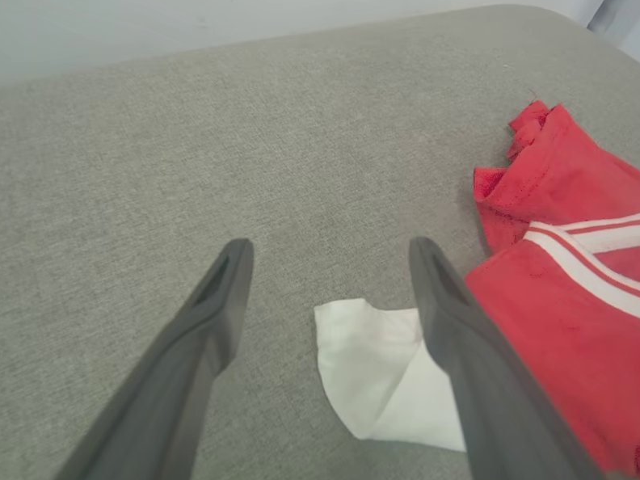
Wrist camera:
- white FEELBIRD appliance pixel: Not visible
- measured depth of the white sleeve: 176 millimetres
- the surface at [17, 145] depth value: 244 millimetres
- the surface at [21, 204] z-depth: 215 millimetres
